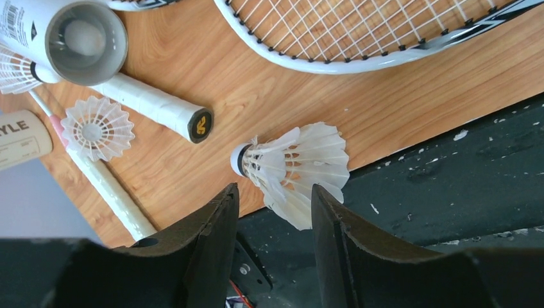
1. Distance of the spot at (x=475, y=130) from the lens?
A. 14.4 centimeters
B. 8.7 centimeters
A
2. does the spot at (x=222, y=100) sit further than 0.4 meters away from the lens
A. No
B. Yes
A
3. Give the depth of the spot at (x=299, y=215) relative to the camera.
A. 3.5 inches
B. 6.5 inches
B
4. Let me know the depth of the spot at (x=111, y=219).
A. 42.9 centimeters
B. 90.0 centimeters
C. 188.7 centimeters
A
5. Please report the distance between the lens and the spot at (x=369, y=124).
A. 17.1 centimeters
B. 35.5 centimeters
A
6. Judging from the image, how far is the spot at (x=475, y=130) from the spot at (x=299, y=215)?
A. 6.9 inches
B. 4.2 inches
B
